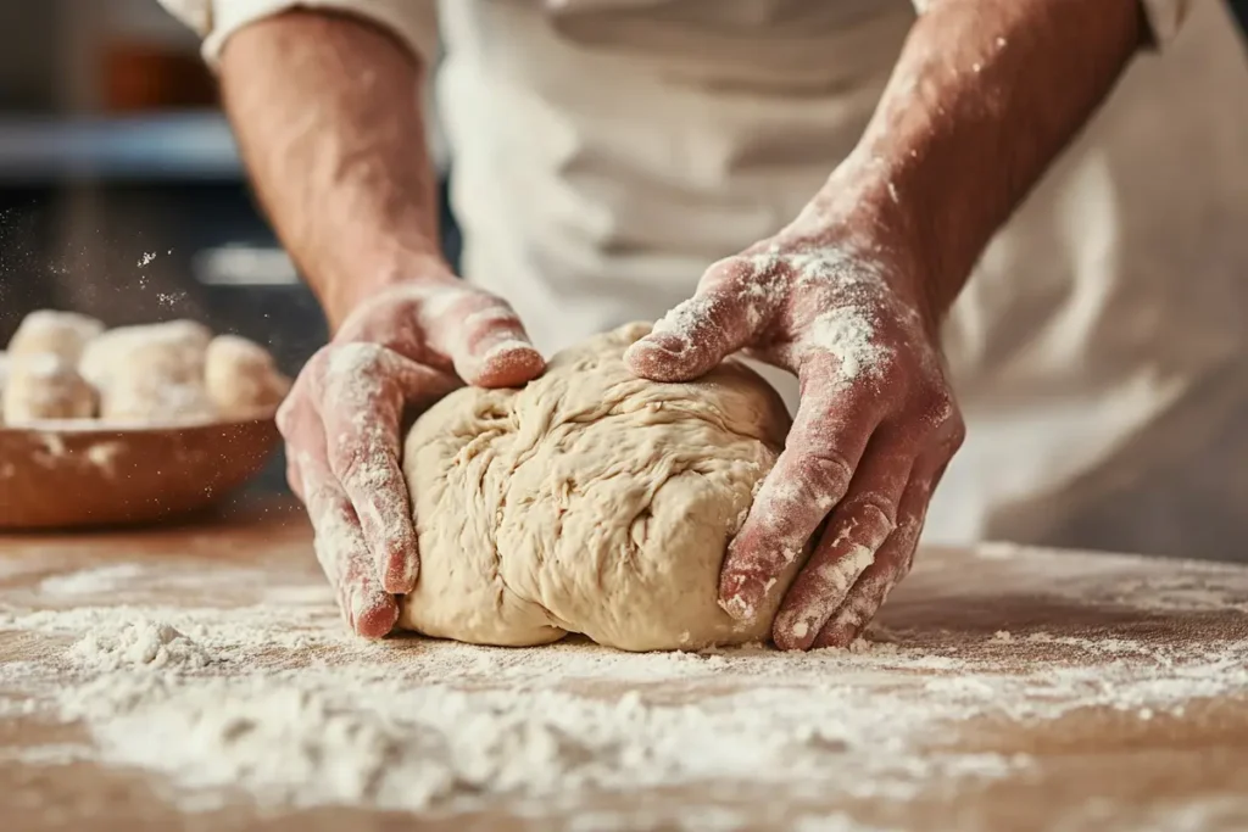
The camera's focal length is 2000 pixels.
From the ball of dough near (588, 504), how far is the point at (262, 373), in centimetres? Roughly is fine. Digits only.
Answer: 39
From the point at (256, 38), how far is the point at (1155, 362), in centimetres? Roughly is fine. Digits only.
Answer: 54
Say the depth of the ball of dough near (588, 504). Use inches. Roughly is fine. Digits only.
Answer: 32
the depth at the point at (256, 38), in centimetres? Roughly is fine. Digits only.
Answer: 109
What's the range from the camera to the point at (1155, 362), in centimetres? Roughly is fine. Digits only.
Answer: 116
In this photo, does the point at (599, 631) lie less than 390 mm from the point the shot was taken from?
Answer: No.
